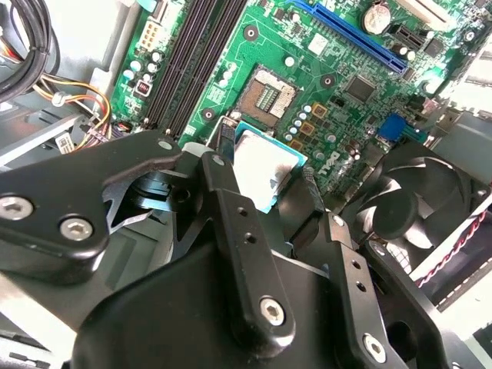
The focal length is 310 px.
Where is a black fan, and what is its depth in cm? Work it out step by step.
Location: (417, 197)
Edge pixels: (386, 240), (447, 161)
Size in pixels = sqrt((447 - 386)**2 + (240 - 161)**2) = 100 px
Physical size ~ 6.2 cm
Depth = focal length * physical size / size in pixels = 310 * 6.2 / 100 = 19.2 cm
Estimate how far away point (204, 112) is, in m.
0.265
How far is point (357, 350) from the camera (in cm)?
6.6
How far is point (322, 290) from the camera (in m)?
0.087
